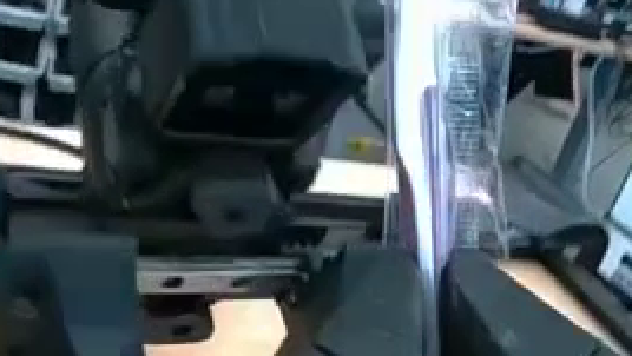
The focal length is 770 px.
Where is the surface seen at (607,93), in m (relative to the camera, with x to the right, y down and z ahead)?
(1.170, -0.341, 2.996)

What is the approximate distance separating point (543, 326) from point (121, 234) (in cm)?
13.6

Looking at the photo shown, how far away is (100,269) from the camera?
179 millimetres

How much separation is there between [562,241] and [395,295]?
72.8cm

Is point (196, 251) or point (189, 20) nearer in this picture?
point (189, 20)

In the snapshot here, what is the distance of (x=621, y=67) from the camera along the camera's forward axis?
2894 millimetres

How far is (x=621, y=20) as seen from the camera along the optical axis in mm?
2846

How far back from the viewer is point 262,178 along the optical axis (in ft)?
0.703

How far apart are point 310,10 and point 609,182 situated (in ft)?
9.912

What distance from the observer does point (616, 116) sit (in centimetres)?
296.8

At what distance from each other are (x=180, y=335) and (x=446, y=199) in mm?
148

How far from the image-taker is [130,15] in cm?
23.8

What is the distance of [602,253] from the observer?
0.807 m

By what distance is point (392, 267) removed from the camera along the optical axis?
0.320 ft

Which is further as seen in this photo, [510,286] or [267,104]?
[267,104]

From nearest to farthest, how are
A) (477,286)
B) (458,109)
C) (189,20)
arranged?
(477,286)
(458,109)
(189,20)

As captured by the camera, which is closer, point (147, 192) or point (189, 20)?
point (189, 20)

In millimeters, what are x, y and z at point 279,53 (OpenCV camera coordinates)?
(-9, -30, 183)

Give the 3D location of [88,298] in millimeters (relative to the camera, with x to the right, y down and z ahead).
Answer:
(-52, 27, 178)

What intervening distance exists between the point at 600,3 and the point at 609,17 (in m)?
0.079

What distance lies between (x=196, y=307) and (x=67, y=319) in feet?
0.191

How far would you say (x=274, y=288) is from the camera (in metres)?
0.230

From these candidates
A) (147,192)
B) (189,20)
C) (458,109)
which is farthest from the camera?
(147,192)
